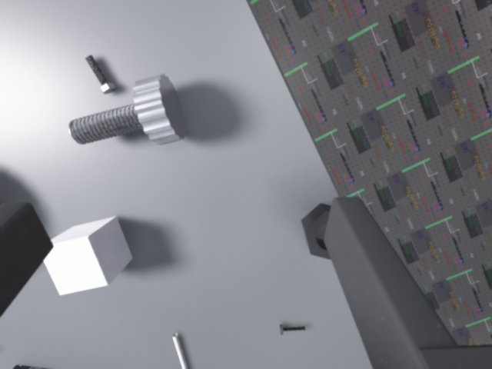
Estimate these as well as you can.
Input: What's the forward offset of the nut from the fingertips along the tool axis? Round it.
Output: 5cm
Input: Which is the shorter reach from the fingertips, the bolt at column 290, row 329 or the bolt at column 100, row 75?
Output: The bolt at column 100, row 75
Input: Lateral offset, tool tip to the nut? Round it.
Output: 7cm to the right
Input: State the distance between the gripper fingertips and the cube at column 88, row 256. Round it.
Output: 11cm
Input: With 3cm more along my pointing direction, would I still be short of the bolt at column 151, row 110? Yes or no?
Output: Yes
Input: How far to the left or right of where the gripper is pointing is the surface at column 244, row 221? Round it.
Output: 2cm to the right
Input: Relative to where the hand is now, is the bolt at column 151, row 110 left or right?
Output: Left
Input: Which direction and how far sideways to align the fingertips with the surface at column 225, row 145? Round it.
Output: 1cm to the right
